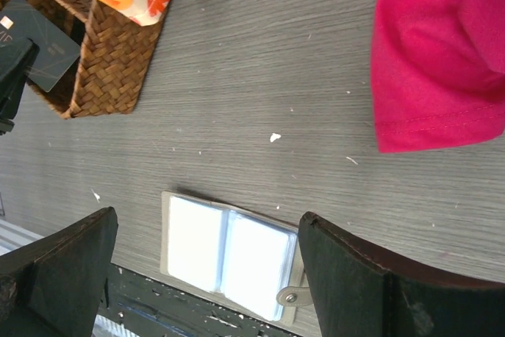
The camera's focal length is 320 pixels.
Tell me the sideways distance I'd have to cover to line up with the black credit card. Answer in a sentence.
The lateral shift required before the jaws line up with the black credit card is 17.9 cm left.
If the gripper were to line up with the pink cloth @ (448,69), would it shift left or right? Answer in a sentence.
Relative to my fingers, the pink cloth is on my right.
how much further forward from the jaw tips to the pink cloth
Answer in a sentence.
The gripper's remaining advance to be level with the pink cloth is 8.1 cm.
